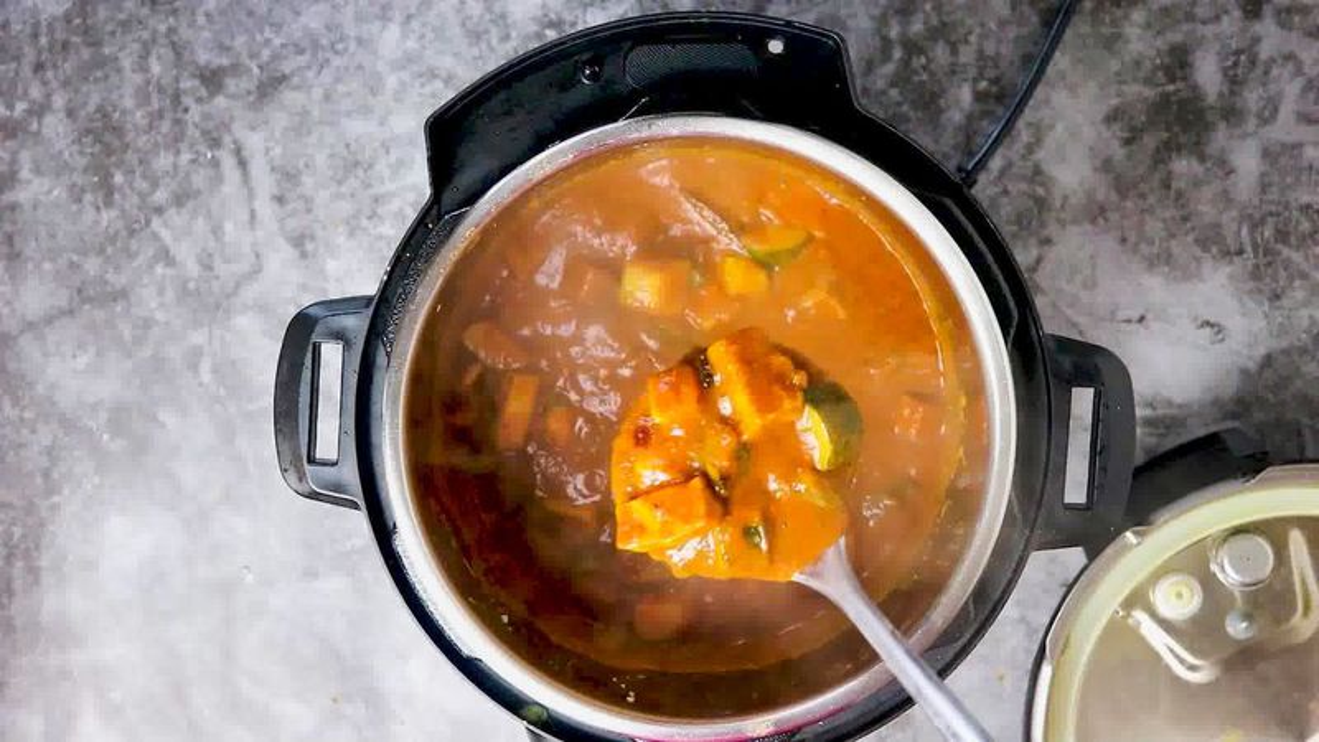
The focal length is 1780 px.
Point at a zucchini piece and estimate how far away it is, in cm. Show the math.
Pixel: (830, 426)
Endpoints: (826, 381), (833, 469)
Apparent span = sqrt((833 - 826)**2 + (469 - 381)**2) = 88 px
Physical span ~ 3.0 cm
Distance = focal length * physical span / apparent span = 1780 * 3.0 / 88 = 60.7 cm
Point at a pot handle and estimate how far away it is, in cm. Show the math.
Pixel: (1100, 449)
Endpoints: (1087, 554), (1092, 345)
Apparent span = sqrt((1092 - 1087)**2 + (554 - 345)**2) = 209 px
Physical span ~ 7.7 cm
Distance = focal length * physical span / apparent span = 1780 * 7.7 / 209 = 65.6 cm
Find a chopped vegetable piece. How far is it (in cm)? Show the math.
Pixel: (754, 380)
Endpoints: (729, 335), (777, 417)
Apparent span = sqrt((777 - 729)**2 + (417 - 335)**2) = 95 px
Physical span ~ 3.2 cm
Distance = focal length * physical span / apparent span = 1780 * 3.2 / 95 = 60.0 cm
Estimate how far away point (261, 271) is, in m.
0.777
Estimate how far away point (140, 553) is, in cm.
79.1
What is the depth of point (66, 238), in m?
0.793
